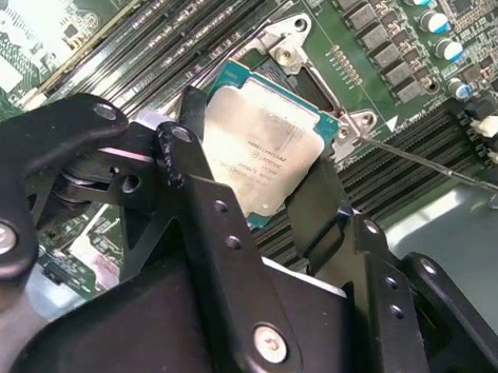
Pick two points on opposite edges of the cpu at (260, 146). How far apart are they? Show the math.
Real size ~ 4.3 cm
Endpoints: (207, 104), (301, 179)
Apparent size = sqrt((301 - 207)**2 + (179 - 104)**2) = 120 px
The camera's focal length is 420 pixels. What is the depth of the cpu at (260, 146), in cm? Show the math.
Distance = focal length * real size / apparent size = 420 * 4.3 / 120 = 15.1 cm
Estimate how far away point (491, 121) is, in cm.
18.3
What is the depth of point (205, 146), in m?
0.140
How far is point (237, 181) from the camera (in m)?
0.147
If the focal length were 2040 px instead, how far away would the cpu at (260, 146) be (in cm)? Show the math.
Distance = focal length * real size / apparent size = 2040 * 4.3 / 120 = 73.1 cm
